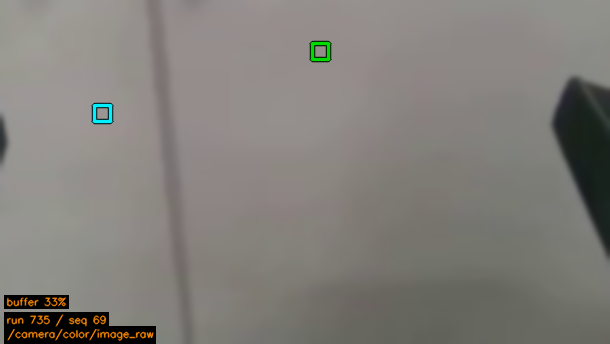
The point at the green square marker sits 414 mm from the camera.
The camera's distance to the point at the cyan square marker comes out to 437 mm.
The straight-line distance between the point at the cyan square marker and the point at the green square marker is 135 mm.
